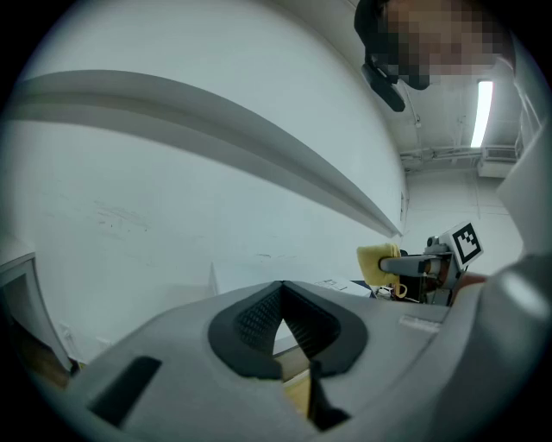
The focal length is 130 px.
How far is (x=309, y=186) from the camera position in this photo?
72.7cm

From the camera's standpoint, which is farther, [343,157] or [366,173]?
[366,173]

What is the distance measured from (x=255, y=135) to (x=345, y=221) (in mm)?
879

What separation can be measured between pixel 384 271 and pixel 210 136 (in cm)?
67.0

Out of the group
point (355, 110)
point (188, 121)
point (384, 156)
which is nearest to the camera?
point (188, 121)

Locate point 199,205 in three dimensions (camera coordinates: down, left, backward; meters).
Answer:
(-0.058, 0.293, -0.450)

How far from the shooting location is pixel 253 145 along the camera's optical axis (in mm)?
529

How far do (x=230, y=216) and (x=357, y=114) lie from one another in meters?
1.219

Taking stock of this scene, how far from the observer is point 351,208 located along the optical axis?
100.6cm

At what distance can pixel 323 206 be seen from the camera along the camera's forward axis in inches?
31.88

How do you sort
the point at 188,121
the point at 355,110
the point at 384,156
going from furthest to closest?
1. the point at 384,156
2. the point at 355,110
3. the point at 188,121

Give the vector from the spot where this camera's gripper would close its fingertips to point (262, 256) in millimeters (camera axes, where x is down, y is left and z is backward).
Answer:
(123, 77, -501)

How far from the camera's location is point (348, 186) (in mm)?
780

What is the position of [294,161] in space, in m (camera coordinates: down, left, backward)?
(-0.311, -0.092, -0.645)

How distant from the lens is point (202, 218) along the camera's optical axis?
18.08 inches

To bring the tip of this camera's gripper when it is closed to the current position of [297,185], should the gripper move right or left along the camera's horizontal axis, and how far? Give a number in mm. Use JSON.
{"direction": "right", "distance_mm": 100}

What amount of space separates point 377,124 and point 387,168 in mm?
541

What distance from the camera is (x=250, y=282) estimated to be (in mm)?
319

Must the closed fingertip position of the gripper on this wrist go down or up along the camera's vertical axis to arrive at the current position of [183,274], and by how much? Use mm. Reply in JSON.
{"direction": "down", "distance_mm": 162}

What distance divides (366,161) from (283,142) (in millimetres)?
768

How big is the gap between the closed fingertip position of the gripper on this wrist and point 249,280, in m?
0.254

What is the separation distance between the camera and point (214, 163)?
0.461 meters

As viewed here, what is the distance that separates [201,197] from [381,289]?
2906mm

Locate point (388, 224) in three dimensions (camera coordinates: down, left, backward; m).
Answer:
(0.068, -1.633, -1.567)

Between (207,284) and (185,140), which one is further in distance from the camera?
(207,284)

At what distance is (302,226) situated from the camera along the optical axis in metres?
0.727
